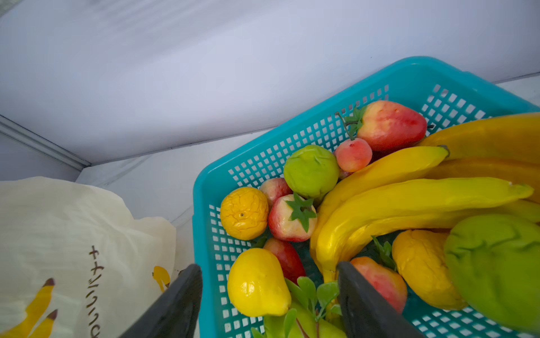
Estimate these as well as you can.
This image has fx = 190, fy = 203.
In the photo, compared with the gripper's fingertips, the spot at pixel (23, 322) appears lower.
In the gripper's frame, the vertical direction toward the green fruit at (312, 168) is down.
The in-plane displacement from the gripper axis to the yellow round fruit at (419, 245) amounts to 15.1 cm right and 6.3 cm down.
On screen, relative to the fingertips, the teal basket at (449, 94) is higher.
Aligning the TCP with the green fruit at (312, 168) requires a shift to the right.
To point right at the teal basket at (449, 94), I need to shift 21.7 cm right and 5.5 cm up.
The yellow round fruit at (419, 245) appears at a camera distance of 18.5 cm.
